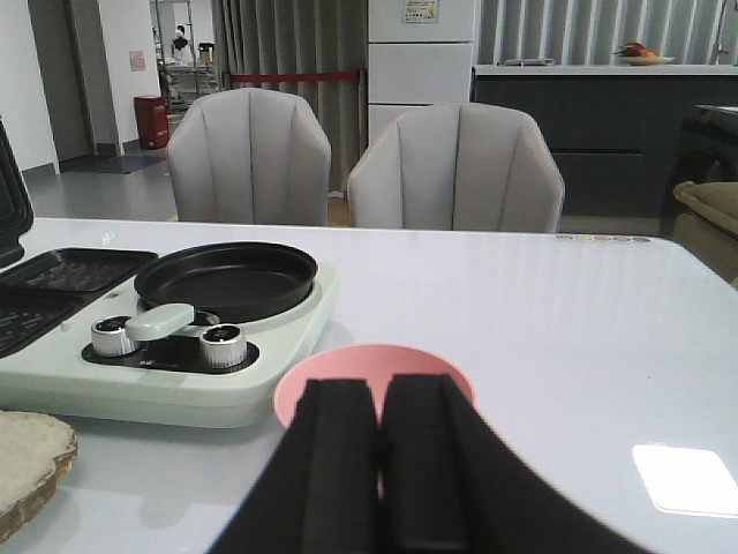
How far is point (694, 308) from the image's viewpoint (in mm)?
638

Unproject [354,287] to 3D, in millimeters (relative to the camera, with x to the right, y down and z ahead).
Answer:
(-14, 30, 695)

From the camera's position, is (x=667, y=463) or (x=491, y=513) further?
(x=667, y=463)

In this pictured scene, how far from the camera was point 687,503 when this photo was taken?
1.190 ft

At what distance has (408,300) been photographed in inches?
25.91

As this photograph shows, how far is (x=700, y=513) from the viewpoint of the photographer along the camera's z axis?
0.355 meters

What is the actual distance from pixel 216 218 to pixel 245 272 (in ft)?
4.161

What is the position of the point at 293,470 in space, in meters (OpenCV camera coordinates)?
(-0.010, 0.030, 0.082)

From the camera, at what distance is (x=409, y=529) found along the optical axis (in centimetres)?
7.6

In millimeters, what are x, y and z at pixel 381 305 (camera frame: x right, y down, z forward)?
(17, 48, 648)

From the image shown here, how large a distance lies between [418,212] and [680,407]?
0.936m

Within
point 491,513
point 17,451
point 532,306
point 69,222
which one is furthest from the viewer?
point 69,222

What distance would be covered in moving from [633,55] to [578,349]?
316.1 centimetres

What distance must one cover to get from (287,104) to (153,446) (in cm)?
151.3

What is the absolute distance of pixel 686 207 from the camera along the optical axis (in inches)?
61.13

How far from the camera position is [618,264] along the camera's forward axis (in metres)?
0.763

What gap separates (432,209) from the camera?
1357mm

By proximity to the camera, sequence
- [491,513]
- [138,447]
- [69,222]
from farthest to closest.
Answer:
[69,222]
[138,447]
[491,513]

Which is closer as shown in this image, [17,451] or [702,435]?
[17,451]

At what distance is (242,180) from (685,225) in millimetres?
1290

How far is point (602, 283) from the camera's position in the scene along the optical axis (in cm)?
70.8

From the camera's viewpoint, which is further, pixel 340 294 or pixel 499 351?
pixel 340 294

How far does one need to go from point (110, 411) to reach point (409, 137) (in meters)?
1.056
